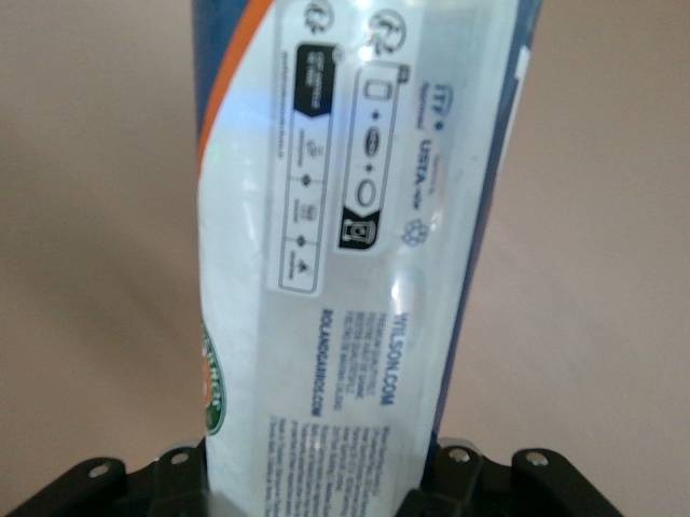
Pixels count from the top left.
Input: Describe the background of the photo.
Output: The background is a plain, blurry beige-brown surface.
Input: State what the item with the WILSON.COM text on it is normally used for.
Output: Holding tennis balls
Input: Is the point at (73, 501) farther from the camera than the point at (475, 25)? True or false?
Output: true
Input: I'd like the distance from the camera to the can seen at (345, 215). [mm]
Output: Approximately 78 millimeters.
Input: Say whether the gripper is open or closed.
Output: The gripper's black fingers are open, spread apart on either side of the container.
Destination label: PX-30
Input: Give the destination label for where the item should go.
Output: PX-30
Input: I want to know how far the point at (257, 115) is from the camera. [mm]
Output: It's roughly 74 millimeters from the lens.
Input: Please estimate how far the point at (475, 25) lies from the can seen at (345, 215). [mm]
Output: 40 millimeters or so.
